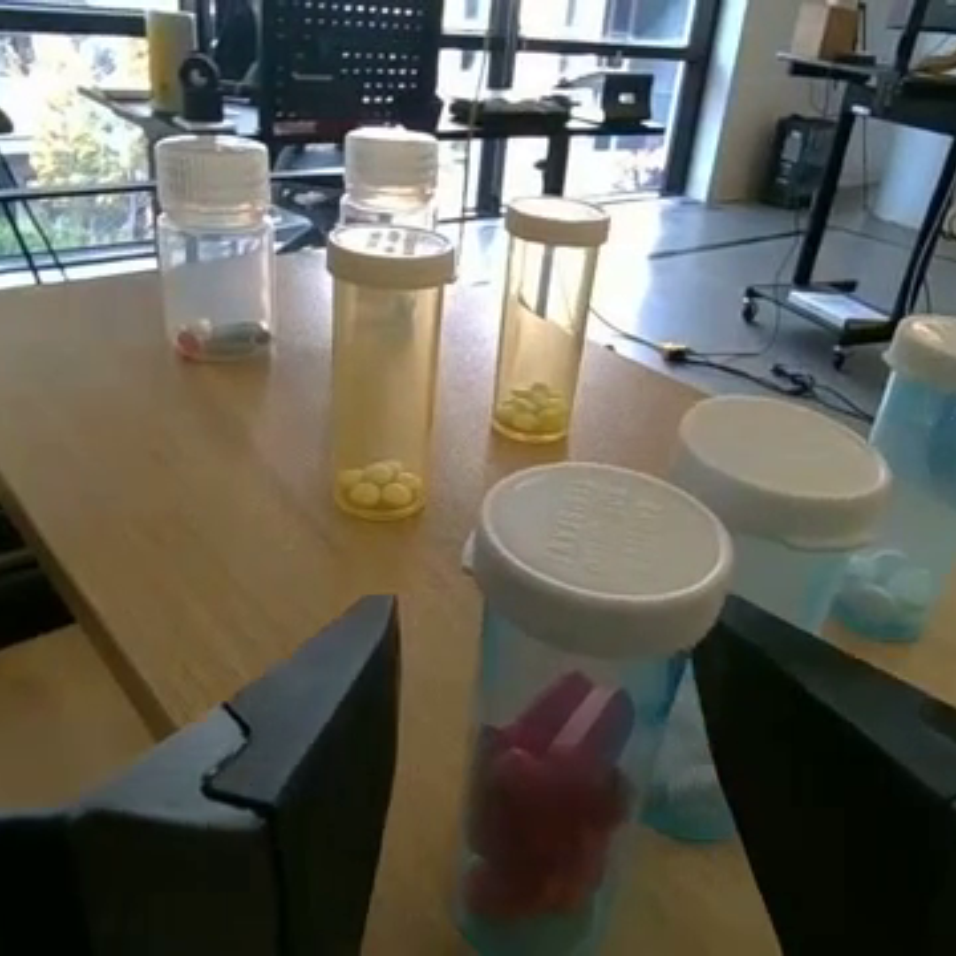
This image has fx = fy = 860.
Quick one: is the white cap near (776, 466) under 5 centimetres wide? Yes.
